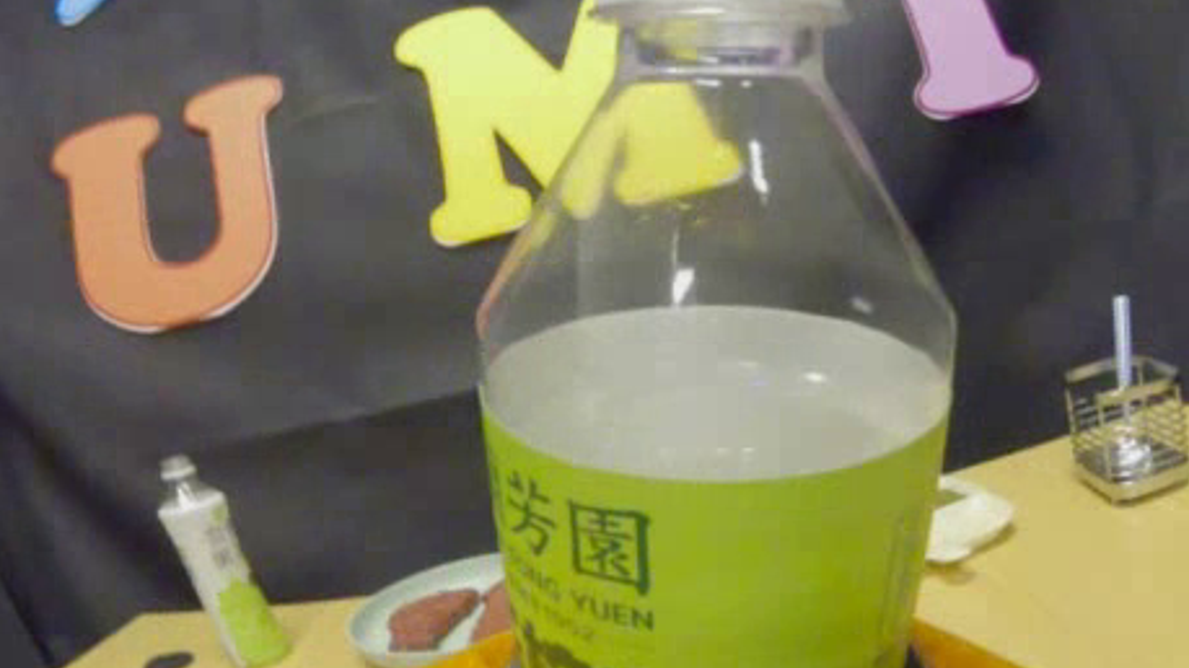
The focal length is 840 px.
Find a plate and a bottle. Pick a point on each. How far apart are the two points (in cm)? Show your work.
Plate: pixel (472, 570), depth ≈ 68.3 cm
Bottle: pixel (713, 317), depth ≈ 9.6 cm
Difference in the image plane ≈ 35.1 cm
Depth difference = 68.3 - 9.6 = 58.7 cm
Distance = √(difference in the image plane² + depth difference²) = √(35.1² + 58.7²) = 68.4 cm
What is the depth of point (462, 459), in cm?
81.1
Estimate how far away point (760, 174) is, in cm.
10.2
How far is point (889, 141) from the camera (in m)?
0.87
